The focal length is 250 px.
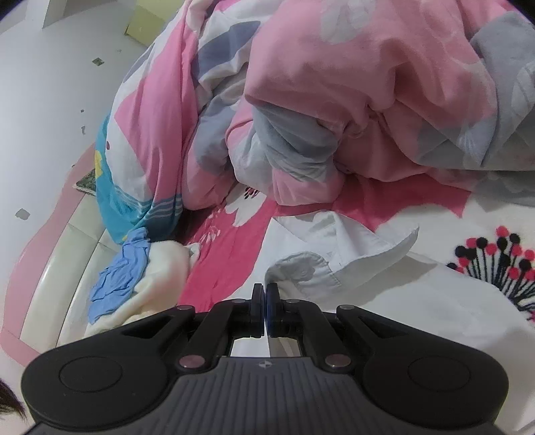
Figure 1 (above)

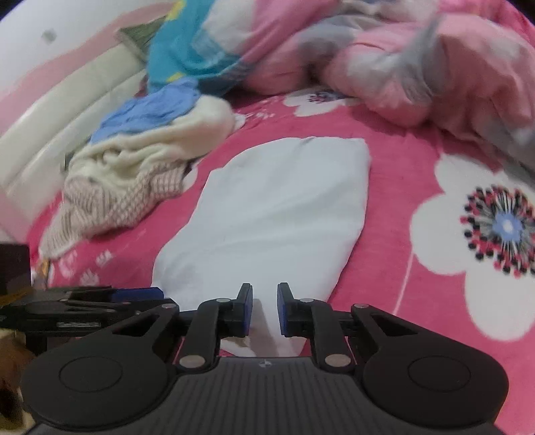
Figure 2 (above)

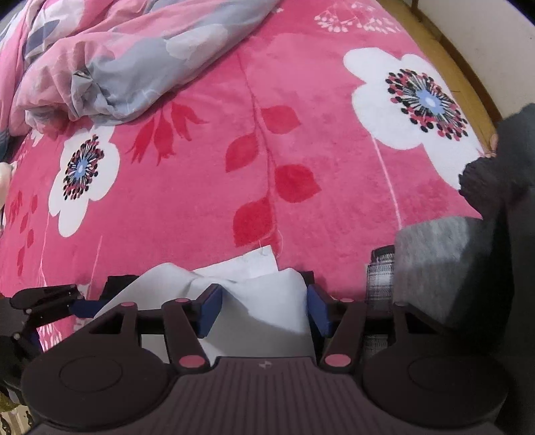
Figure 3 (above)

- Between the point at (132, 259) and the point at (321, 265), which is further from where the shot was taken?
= point at (132, 259)
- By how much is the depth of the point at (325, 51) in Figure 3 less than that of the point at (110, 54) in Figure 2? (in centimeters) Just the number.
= 42.6
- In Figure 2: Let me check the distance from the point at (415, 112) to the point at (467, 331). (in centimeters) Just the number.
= 28.9
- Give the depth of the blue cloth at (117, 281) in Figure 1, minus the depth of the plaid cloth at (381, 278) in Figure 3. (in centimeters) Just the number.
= 31.7
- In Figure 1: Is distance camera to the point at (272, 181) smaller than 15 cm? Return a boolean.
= false
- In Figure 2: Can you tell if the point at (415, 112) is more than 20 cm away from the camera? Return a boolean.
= true
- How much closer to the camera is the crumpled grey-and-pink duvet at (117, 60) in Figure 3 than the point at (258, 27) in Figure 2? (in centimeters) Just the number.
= 12.6
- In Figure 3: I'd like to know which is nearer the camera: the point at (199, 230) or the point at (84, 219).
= point at (199, 230)
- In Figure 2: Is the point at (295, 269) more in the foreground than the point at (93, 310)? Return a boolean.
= false
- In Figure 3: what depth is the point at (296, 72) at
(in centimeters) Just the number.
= 30.0
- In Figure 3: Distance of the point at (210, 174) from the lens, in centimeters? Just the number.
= 29.0
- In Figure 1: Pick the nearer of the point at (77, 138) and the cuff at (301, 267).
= cuff at (301, 267)
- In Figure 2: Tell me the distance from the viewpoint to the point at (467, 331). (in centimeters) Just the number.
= 14.4
